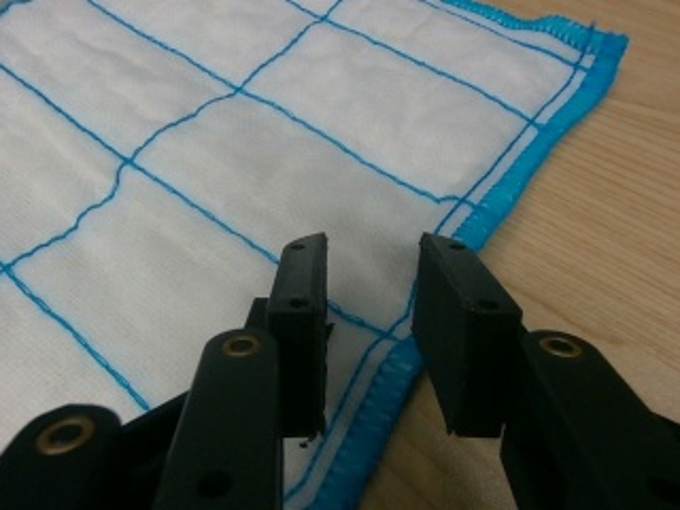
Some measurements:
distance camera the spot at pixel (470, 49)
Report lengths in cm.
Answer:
It's about 16.5 centimetres away.
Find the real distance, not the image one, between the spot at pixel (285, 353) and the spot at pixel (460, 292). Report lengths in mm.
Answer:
About 29 millimetres, straight-line.
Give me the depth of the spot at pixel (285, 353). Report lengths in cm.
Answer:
Approximately 7.3 centimetres.
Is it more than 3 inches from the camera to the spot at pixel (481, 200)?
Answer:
yes
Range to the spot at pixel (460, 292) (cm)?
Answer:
It's roughly 7.4 centimetres from the lens.
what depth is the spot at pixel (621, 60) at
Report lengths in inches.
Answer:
About 6.3 inches.
